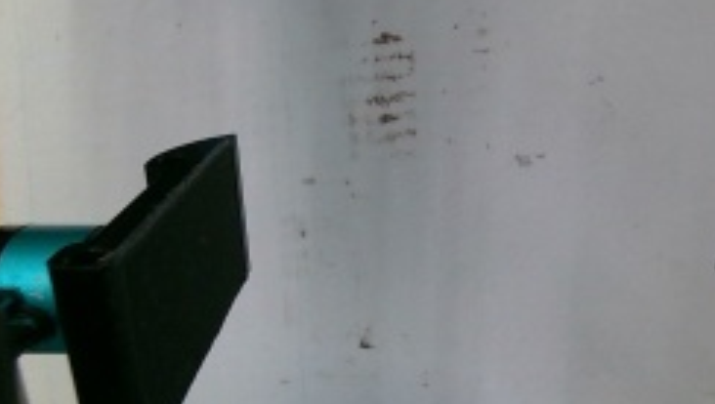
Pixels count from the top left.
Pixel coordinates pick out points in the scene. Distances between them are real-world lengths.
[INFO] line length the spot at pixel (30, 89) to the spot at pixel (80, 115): 0.039 m.
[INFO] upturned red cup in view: No.
